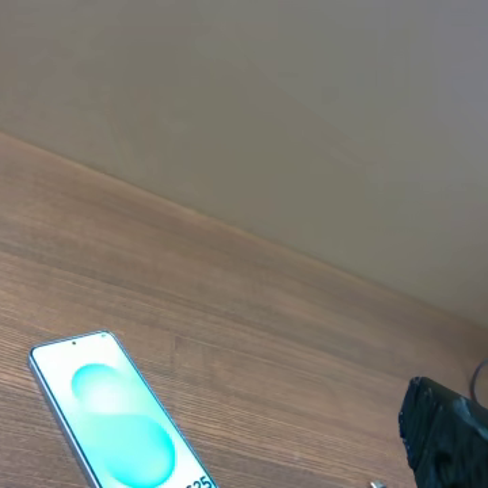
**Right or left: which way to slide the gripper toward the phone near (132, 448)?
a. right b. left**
b

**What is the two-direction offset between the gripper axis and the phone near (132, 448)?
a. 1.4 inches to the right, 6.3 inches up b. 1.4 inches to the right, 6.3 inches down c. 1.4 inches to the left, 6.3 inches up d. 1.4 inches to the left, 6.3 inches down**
d

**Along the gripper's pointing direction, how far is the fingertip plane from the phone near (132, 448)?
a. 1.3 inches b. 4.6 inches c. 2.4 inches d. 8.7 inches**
b

